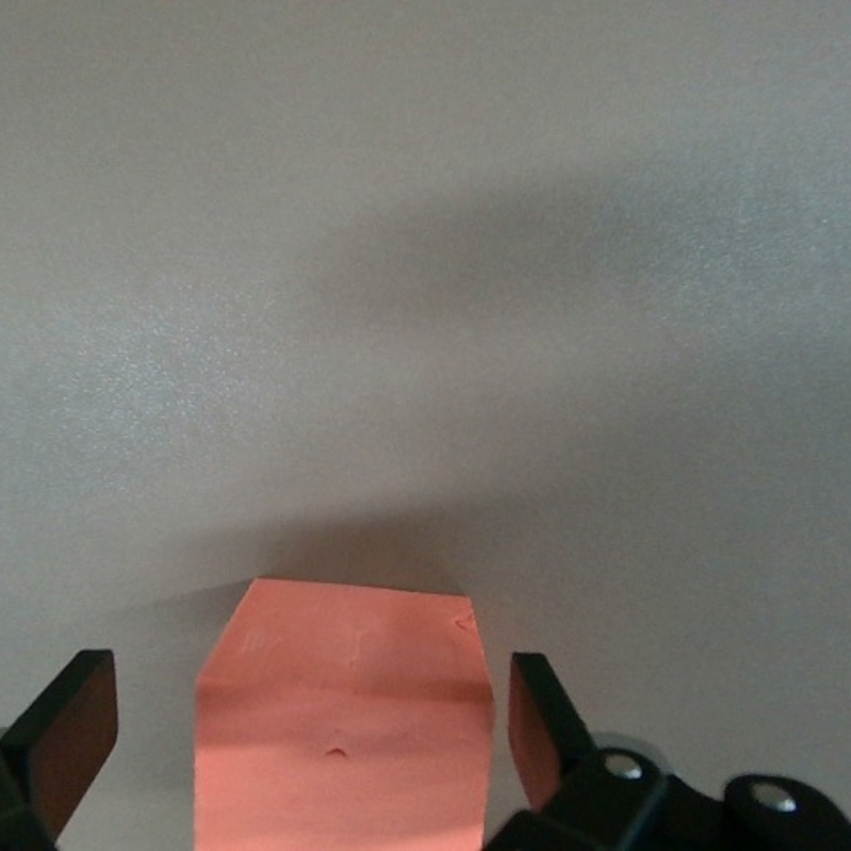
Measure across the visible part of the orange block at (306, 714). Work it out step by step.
Physical size ≈ 6.1 cm
Opposite edges: (195, 714), (493, 714)
Size in the image = 493 - 195 = 298 px
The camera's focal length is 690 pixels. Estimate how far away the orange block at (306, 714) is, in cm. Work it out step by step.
Depth = focal length * physical size / size in the image = 690 * 6.1 / 298 = 14.1 cm
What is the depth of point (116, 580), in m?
0.20
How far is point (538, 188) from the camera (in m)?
0.18
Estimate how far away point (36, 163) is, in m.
0.18
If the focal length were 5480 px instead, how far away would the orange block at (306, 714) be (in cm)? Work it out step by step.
Depth = focal length * physical size / size in the image = 5480 * 6.1 / 298 = 112.2 cm
